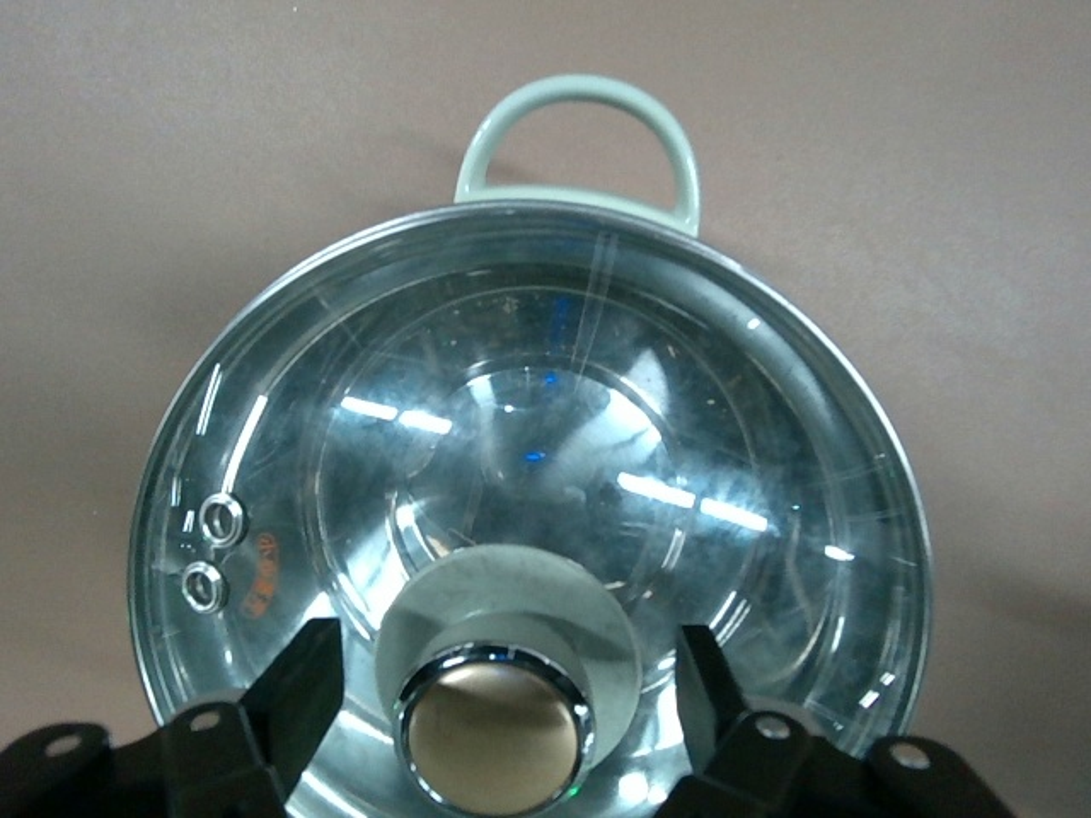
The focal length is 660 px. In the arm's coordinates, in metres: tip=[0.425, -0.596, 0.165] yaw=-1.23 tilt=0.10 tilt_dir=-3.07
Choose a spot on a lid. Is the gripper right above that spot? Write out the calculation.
Lid: pixel (733, 464)
Going straight down, the gripper lands at: (509, 666)
Error right in the image ≈ 0.067 m
Error up in the image ≈ 0.037 m
Image right, in the arm's axes = (cos(yaw), sin(yaw)) = (cos(-1.23), sin(-1.23)) = (0.334, -0.942)
Image up, in the arm's axes = (-sin(yaw), cos(yaw)) = (0.942, 0.334)
Move = error right · image right + error up · image up = 0.067 · (0.334, -0.942) + 0.037 · (0.942, 0.334) = (0.057, -0.051) m
New position = tip + move = (0.425, -0.596) + (0.057, -0.051) = (0.482, -0.647) m
Distance to move = √(0.057² + (-0.051)²) = 0.076 m
Lined up (within 0.02 m)? 0.076 ≥ 0.02, so no
